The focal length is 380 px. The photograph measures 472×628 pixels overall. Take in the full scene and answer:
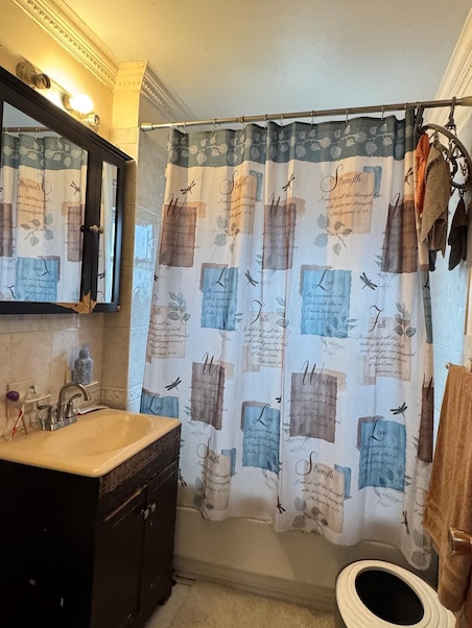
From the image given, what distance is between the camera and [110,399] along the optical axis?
2027mm

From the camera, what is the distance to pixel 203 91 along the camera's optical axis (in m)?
2.01

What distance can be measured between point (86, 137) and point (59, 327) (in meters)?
0.85

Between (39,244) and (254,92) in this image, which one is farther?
(254,92)

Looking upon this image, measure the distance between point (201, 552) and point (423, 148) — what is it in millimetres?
2152

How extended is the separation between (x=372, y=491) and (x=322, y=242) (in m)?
1.15

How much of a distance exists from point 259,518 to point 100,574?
823 millimetres

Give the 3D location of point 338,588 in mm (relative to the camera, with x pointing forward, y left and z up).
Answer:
(1360, -379, -1005)

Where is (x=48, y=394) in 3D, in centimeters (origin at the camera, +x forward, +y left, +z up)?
(167, 80, -35)

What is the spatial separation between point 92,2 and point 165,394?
169cm

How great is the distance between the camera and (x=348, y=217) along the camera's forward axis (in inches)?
64.8

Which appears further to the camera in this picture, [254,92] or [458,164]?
[254,92]

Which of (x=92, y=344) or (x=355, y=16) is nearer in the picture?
(x=355, y=16)

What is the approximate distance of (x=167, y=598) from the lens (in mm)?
1837

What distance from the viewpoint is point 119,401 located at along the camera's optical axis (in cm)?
201

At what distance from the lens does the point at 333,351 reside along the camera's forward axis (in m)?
1.68

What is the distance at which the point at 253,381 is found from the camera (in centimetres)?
181

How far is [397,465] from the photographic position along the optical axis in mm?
1627

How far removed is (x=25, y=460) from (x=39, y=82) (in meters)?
1.40

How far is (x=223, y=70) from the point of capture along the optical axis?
1.82 metres

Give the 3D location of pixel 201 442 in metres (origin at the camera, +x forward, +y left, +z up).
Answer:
(1.91, 0.17, -0.65)
